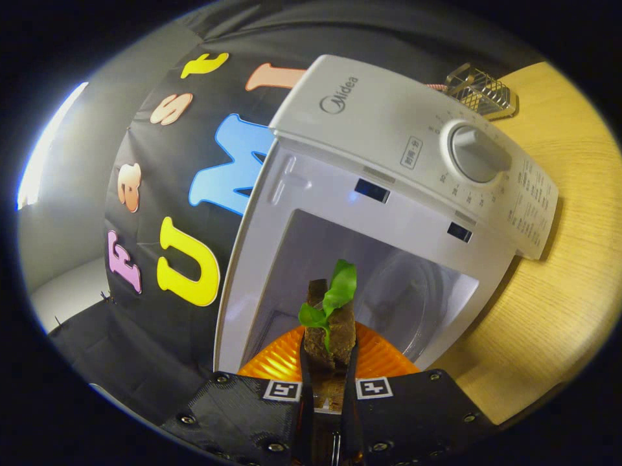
I want to know how far the surface at x=339, y=198 is from the camera. Measure in mm. Tell me briefly.
=> I'd say 124 mm.
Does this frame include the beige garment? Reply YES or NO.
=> NO.
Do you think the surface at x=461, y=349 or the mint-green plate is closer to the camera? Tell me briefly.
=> The camera can't see the mint-green plate from here.
At which pixel can you see an orange ribbed plate, and how far away, in mm?
=> x=384, y=359, 81 mm
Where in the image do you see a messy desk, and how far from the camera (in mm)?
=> The camera can't see the messy desk from here.
Please determine how far apart the surface at x=429, y=147 and the surface at x=445, y=301 are. Measure in mm. Tell me briefly.
=> Somewhere around 176 mm.
How far does the camera sit from the round dial (mm)? Tell me briefly.
=> That's 88 mm.
